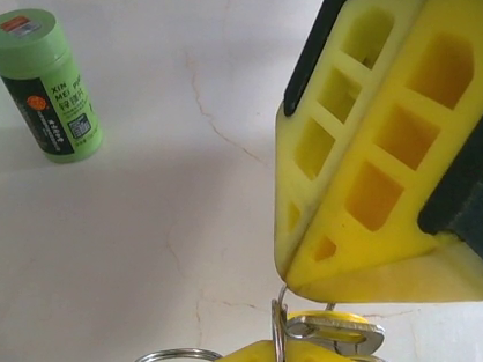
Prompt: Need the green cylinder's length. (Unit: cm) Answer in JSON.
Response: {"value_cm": 11.3}

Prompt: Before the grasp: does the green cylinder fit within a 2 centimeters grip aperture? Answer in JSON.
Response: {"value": false}

